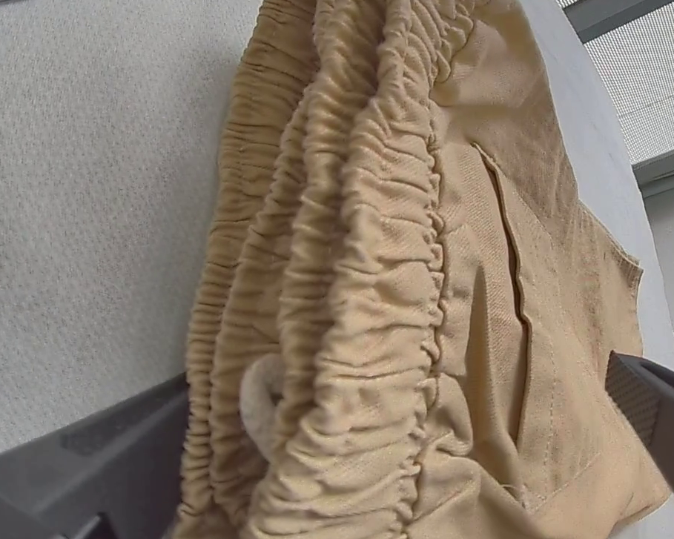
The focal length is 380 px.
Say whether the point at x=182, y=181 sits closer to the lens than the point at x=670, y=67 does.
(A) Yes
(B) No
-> (A)
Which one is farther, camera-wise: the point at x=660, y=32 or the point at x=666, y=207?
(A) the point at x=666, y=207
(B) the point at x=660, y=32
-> (A)
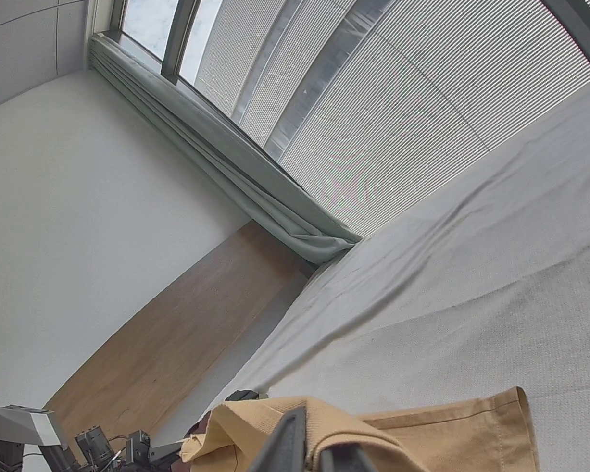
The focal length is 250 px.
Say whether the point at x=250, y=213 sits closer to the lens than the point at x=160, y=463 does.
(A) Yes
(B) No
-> (B)
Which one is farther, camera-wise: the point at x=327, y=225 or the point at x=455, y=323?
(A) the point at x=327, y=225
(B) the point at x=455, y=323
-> (A)
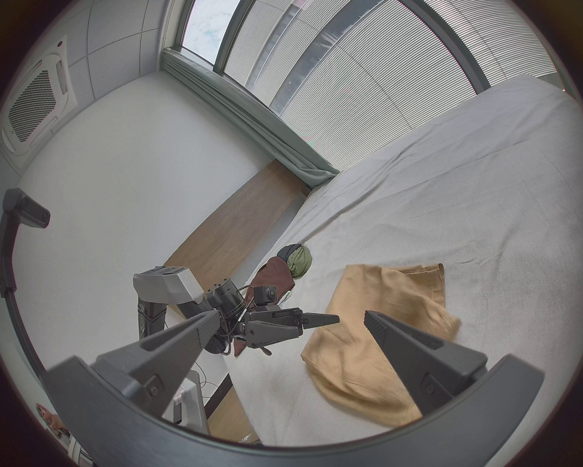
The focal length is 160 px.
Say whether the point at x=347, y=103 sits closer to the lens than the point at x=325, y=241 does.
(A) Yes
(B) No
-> (B)
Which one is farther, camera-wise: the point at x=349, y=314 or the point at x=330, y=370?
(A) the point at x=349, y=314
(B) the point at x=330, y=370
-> (A)
